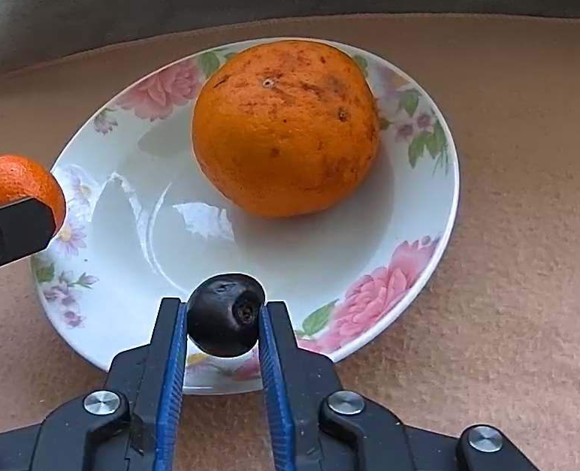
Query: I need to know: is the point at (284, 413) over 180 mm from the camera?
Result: No
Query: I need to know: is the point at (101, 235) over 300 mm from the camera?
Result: No
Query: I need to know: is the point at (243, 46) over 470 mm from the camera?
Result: No
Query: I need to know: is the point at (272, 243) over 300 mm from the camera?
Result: No
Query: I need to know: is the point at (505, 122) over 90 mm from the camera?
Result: Yes
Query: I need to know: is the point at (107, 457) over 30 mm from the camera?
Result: Yes
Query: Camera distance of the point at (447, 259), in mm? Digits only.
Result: 175
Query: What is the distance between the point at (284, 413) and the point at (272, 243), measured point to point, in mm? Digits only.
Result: 112
